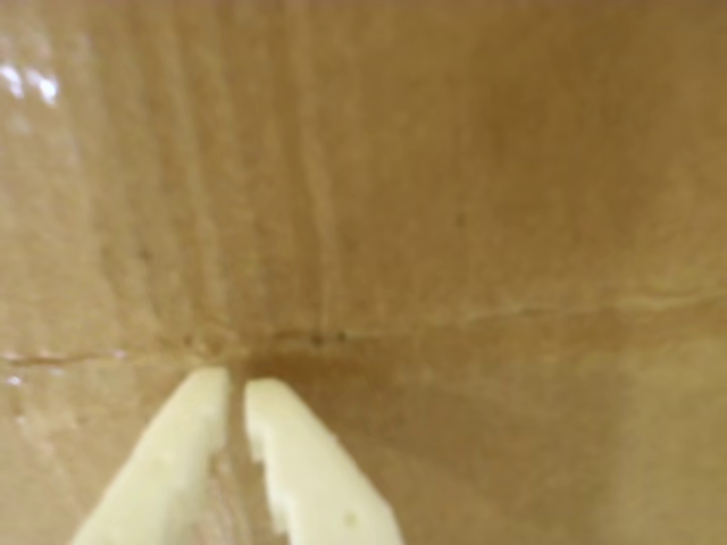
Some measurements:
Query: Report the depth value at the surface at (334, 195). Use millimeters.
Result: 92 millimeters.
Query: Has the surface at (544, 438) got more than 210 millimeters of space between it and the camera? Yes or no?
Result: No.
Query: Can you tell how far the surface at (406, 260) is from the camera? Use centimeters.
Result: 9.3 centimeters.
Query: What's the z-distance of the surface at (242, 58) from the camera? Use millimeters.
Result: 88 millimeters.
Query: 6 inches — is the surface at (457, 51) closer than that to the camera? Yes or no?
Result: Yes.
